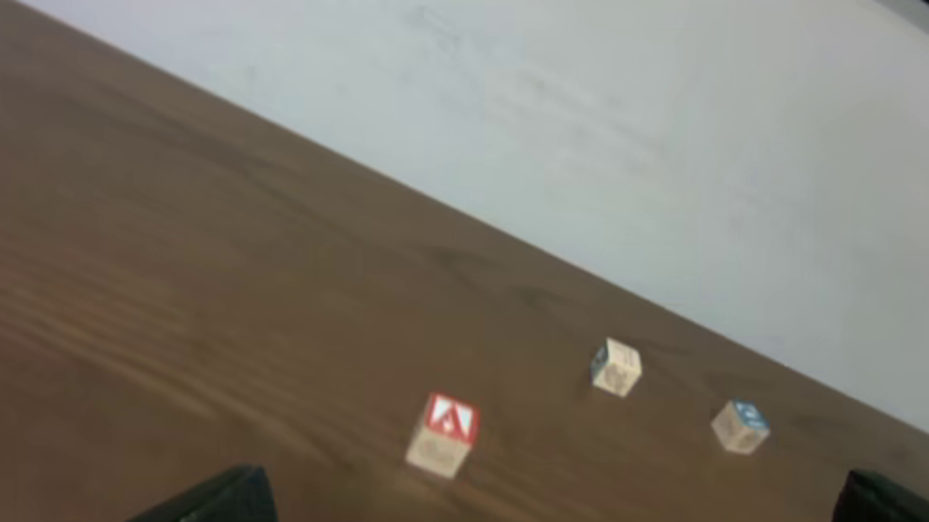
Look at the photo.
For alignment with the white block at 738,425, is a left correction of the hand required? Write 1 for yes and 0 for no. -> 0
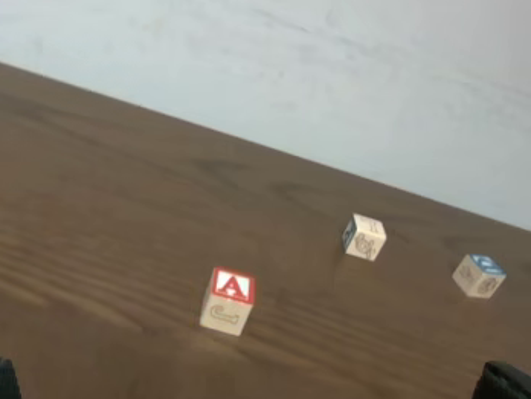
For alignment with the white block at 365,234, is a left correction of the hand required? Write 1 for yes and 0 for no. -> 0
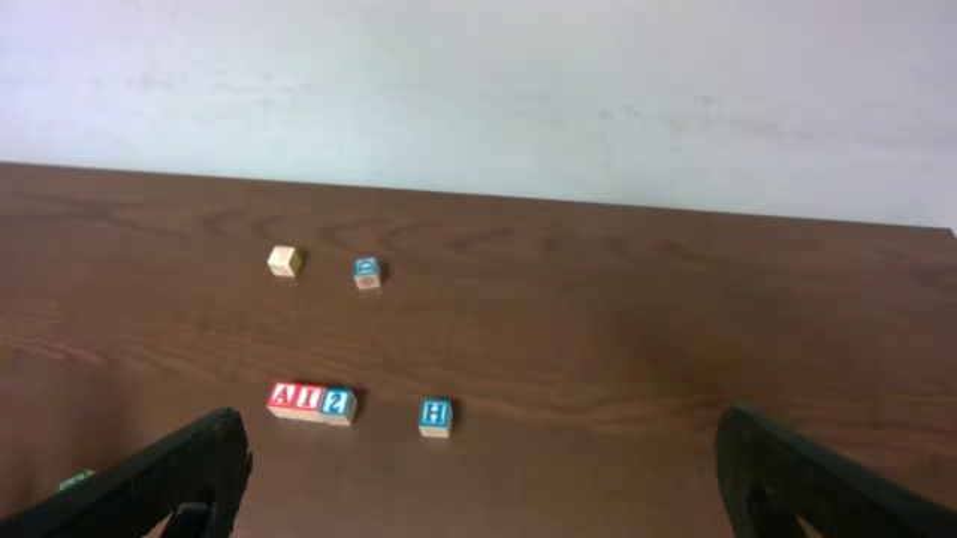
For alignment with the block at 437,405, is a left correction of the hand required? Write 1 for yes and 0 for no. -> 1
